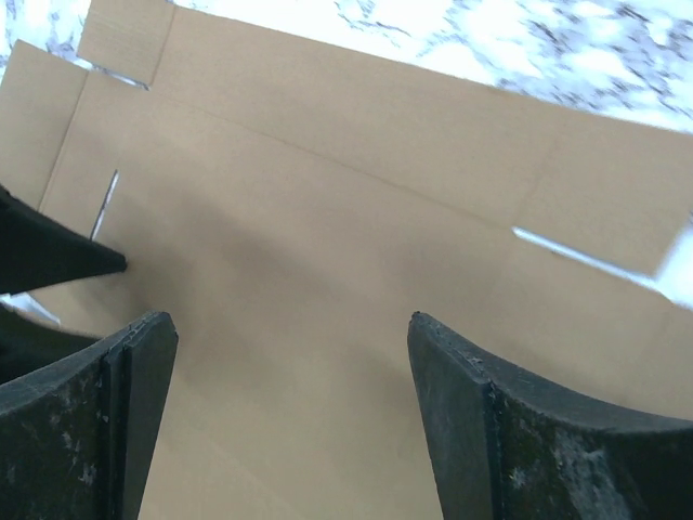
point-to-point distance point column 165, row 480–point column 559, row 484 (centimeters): 29
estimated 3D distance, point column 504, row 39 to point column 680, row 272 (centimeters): 13
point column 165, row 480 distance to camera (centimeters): 29
